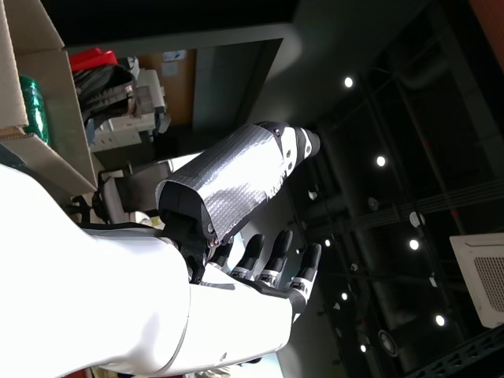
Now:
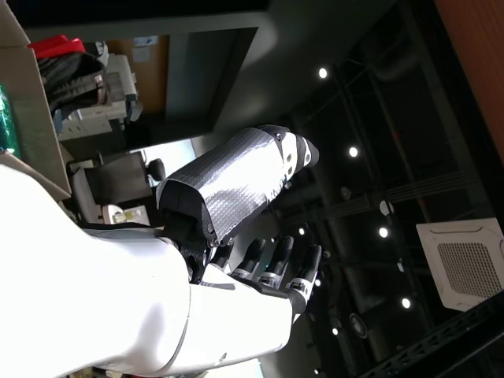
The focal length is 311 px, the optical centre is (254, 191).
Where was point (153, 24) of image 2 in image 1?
[181, 38]
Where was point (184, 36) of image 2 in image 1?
[211, 50]
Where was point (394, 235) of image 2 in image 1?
[425, 248]
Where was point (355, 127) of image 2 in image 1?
[382, 136]
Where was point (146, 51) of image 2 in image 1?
[174, 66]
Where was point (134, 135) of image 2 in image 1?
[162, 146]
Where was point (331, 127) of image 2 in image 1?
[358, 136]
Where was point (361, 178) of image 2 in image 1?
[390, 188]
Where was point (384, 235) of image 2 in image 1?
[415, 247]
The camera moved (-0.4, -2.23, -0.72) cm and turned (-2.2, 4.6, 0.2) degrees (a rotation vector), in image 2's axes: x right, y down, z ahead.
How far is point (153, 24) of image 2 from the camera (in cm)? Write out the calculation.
Match in image 1: (181, 38)
Lens distortion: small
With the camera's turn undone = (181, 38) rotated by (2.2, -4.6, -0.2) degrees = (152, 19)
Parallax in y = 19 − 24 = -5 px, too small to triangulate
Depth ≈ 240.6 cm
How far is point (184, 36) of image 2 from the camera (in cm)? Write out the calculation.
Match in image 1: (211, 50)
Lens distortion: small
With the camera's turn undone = (211, 50) rotated by (2.2, -4.6, -0.2) degrees = (184, 33)
Parallax in y = 33 − 36 = -3 px, too small to triangulate
Depth ≈ 299.1 cm
